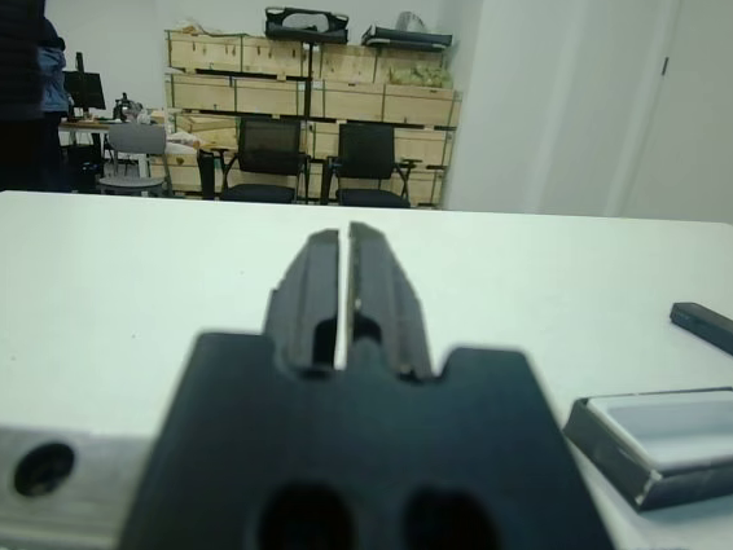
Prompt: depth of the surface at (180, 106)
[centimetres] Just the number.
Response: 324.3

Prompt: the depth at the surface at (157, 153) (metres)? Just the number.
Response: 2.965

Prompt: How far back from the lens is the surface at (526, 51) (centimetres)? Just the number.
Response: 284.7

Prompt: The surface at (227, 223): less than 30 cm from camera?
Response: no

